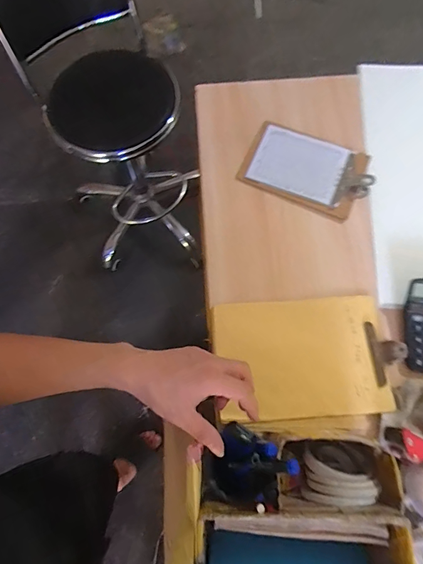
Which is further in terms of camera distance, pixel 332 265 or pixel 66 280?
pixel 66 280

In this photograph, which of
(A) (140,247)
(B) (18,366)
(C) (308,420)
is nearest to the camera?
(B) (18,366)

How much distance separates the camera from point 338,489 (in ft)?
1.480

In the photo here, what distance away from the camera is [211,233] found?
26.04 inches

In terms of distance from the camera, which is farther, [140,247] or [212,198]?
[140,247]

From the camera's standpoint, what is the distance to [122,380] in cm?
41.6

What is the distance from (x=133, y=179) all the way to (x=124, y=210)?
14.7cm

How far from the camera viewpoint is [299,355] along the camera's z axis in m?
0.601

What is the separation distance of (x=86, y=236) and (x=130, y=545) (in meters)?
1.085

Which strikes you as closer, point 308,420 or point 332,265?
point 308,420

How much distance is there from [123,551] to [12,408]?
585 mm

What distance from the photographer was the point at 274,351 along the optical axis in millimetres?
603

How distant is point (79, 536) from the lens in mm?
588

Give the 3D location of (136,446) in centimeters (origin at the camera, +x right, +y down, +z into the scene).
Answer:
(-25.8, 56.0, 131.3)

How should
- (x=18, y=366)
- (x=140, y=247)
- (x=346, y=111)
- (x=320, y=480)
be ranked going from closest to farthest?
(x=18, y=366), (x=320, y=480), (x=346, y=111), (x=140, y=247)

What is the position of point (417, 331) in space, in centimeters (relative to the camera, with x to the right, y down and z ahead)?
(32.1, 7.7, 60.0)

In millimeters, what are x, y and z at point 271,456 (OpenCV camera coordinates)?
(67, 198, 439)

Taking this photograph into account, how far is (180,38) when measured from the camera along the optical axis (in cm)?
176.8

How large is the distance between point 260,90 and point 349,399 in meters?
0.596

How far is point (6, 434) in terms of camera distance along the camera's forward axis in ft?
4.216

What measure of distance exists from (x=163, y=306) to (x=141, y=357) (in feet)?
3.523

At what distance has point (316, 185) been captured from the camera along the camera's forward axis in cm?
69.2

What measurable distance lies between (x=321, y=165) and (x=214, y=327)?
35.7 cm
